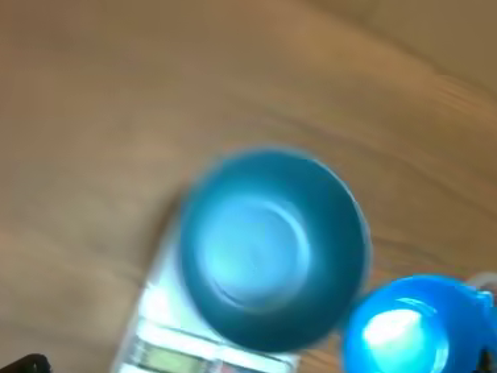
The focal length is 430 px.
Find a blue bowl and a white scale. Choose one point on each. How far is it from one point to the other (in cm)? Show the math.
Blue bowl: at (274, 243), depth ≈ 41.2 cm
White scale: at (178, 365), depth ≈ 38.3 cm
Offset across the image ≈ 13.9 cm
Depth offset = 41.2 - 38.3 = 2.9 cm
Straight-line distance = √(offset across the image² + depth offset²) = √(13.9² + 2.9²) = 14.2 cm
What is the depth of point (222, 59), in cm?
46.6
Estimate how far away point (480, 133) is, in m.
0.585
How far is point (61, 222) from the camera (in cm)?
38.4
